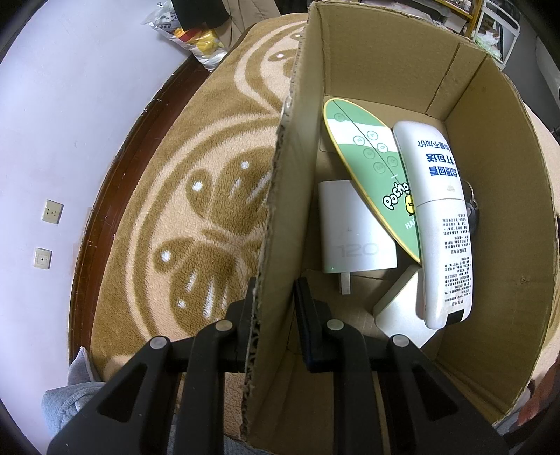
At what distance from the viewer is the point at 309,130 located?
0.343ft

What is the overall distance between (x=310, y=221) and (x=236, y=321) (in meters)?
0.096

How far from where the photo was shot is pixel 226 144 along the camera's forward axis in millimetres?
210

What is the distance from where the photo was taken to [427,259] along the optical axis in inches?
4.12

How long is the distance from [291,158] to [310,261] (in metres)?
0.097

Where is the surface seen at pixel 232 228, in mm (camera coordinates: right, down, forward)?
(-39, 0, 188)

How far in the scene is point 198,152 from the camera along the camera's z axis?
215 millimetres

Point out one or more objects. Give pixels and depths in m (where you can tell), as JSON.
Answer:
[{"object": "green oval card", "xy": [368, 165], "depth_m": 0.129}, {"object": "white charger block", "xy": [350, 238], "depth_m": 0.130}, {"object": "cardboard box", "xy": [490, 196]}, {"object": "white bottle", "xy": [438, 217], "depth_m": 0.102}, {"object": "rug", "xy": [196, 196], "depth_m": 0.202}]

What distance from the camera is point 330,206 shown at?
0.450ft

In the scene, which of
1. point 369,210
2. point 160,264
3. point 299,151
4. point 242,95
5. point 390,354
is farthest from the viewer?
point 242,95

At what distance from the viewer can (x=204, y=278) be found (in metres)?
0.183

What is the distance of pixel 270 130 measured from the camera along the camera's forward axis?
20.3cm

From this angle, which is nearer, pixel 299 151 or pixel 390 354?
pixel 390 354

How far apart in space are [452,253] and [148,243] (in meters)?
0.264

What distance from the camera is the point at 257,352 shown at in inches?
2.50

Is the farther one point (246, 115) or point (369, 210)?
point (246, 115)

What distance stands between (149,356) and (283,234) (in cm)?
6.6

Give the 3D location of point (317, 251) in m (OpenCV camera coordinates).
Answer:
(0.029, 0.016, 0.156)
